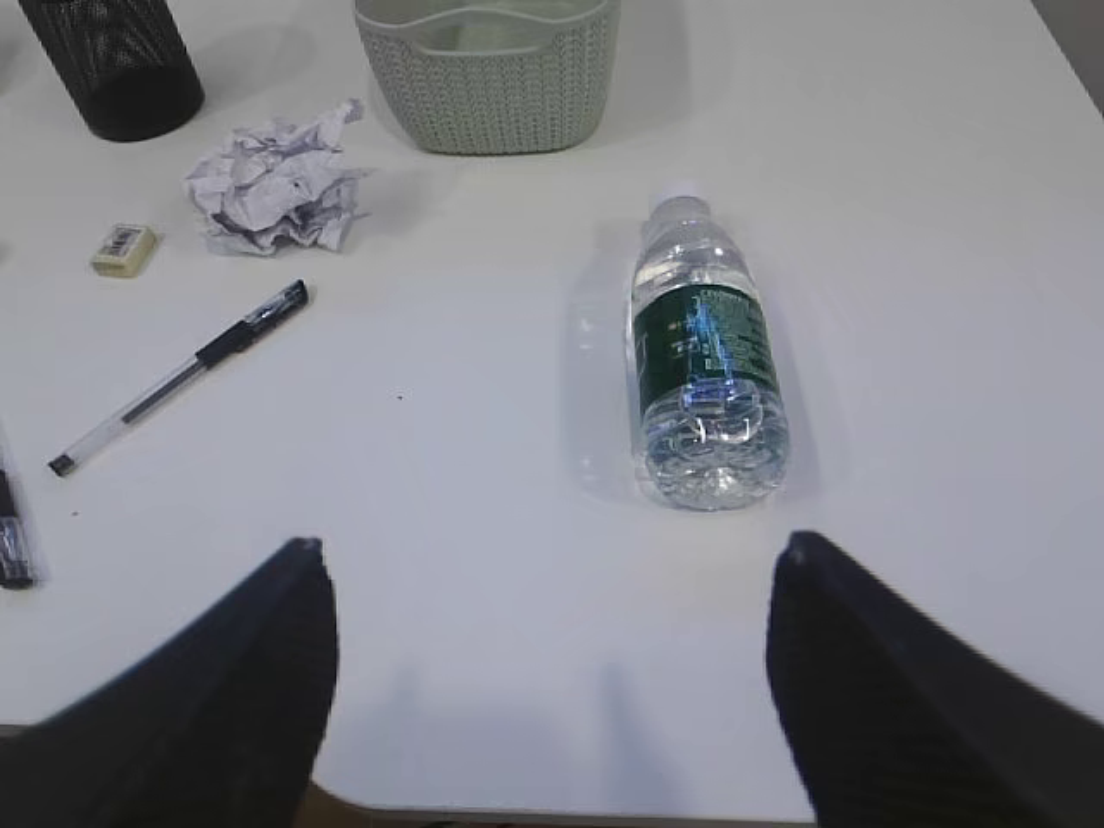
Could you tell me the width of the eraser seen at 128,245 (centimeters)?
around 2.6 centimeters
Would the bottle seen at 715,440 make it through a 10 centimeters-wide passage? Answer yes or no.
yes
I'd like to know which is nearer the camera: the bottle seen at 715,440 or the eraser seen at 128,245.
the bottle
